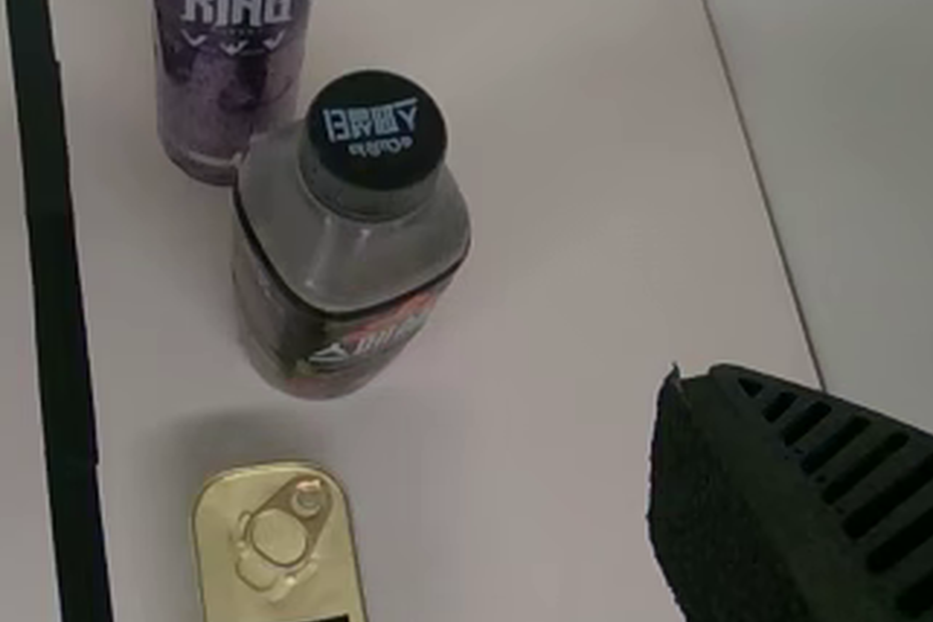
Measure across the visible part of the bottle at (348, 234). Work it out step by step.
Physical size ≈ 7.5 cm
Endpoints: (232, 252), (465, 217)
Apparent size = sqrt((465 - 232)^2 + (252 - 217)^2) = 236 px
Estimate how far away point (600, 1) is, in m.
0.538
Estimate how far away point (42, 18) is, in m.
0.499
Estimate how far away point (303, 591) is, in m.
0.387
